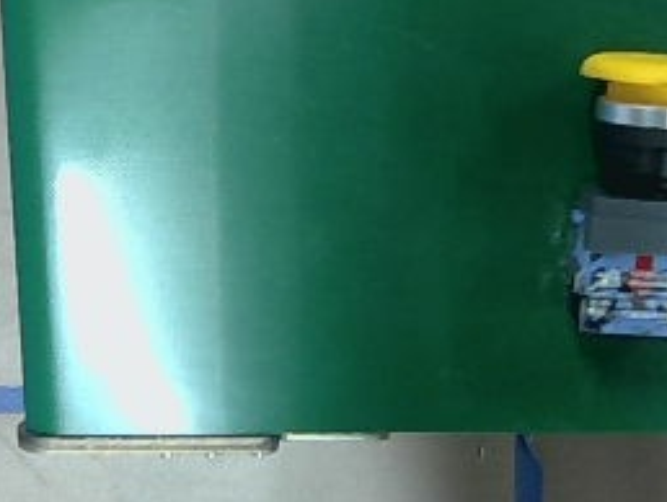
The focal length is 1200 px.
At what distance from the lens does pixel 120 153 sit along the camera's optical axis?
358 mm

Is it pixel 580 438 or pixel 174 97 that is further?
pixel 580 438

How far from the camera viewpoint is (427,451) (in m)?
0.444

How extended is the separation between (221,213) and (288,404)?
0.062 m

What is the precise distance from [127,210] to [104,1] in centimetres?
6.2

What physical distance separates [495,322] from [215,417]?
0.297 feet

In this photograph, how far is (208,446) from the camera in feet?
1.223

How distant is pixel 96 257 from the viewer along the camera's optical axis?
1.194 ft

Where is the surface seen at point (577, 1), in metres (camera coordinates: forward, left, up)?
(0.346, -0.071, 0.073)

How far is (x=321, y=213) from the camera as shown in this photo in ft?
1.182

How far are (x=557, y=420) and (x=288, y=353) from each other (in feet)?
0.278

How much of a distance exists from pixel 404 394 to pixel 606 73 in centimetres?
11.4

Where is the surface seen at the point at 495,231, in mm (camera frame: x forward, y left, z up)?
(359, -49, 6)

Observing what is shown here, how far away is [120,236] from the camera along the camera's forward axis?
1.190 ft

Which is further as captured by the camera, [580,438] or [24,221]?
[580,438]

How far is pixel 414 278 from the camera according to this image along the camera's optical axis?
0.362m

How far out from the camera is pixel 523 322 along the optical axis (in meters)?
0.363

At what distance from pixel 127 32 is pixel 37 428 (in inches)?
4.92

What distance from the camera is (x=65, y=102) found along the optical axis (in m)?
0.356

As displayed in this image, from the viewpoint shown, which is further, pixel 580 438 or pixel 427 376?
pixel 580 438

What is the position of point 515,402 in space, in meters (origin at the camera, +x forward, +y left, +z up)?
(0.367, -0.056, -0.046)
